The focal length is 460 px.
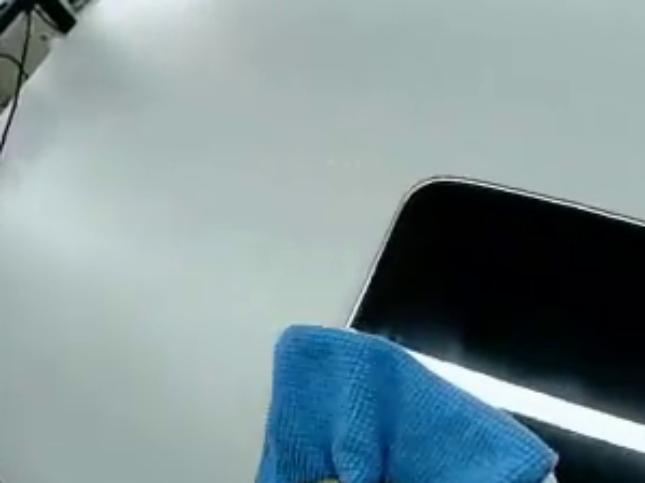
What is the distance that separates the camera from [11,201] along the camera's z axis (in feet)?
1.088

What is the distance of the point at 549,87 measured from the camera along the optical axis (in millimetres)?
183

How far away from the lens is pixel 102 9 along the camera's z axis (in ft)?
1.770

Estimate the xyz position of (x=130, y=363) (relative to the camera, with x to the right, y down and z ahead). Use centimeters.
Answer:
(-8.7, 5.4, 18.7)

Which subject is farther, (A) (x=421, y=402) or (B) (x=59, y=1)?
(B) (x=59, y=1)

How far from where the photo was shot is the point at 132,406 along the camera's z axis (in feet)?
0.576

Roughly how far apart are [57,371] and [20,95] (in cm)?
49.0

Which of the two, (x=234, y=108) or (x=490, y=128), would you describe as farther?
(x=234, y=108)

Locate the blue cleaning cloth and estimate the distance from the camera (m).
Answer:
(387,425), 0.114 m

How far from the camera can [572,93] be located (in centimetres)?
17.7

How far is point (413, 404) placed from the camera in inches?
4.49

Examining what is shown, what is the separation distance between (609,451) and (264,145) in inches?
7.82

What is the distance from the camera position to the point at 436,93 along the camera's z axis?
0.202 m

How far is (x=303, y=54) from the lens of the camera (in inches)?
10.11

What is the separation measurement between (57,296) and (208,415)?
0.456 ft

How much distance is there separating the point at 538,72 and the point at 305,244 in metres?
0.138

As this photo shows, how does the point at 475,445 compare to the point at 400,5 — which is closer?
the point at 475,445

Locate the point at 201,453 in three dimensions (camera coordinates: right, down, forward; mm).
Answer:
(-46, 79, 153)
